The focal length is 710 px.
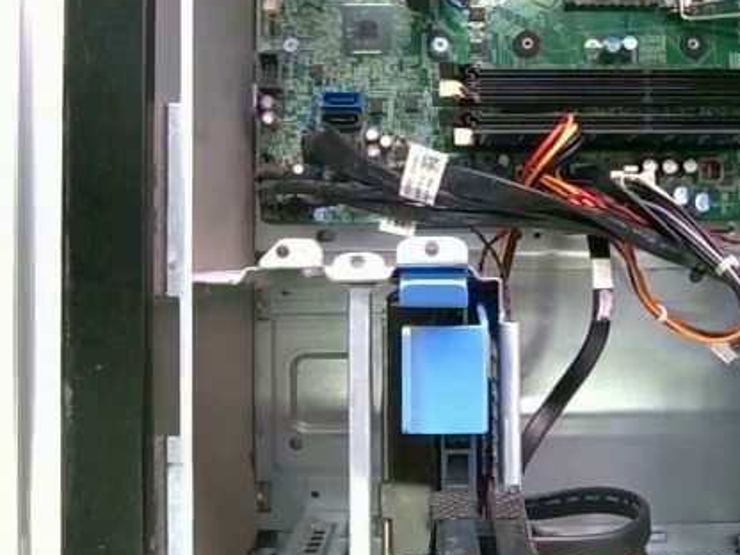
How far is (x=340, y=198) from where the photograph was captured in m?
0.259

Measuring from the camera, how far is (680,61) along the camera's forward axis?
11.75 inches

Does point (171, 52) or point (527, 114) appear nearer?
point (171, 52)

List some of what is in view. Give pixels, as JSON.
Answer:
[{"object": "black flat disk wire", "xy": [625, 539]}]

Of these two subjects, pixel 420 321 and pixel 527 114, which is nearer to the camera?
pixel 420 321

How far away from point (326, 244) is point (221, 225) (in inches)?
2.74

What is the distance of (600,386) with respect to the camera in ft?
1.059

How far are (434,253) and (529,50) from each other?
0.566ft

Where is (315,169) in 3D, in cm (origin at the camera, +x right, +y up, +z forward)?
(-2.2, 4.4, 29.0)

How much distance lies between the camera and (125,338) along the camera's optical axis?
6.32 inches

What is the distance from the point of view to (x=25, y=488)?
0.347 meters

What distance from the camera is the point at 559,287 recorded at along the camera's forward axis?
0.322 m

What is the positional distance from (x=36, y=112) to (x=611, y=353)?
0.291 metres

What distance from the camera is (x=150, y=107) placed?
16.1 centimetres

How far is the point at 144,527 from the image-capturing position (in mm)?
163

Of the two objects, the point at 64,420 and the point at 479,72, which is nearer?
the point at 64,420

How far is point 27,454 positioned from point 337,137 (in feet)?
0.710

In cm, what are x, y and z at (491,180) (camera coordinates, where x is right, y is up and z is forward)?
(4.1, 3.3, 23.4)
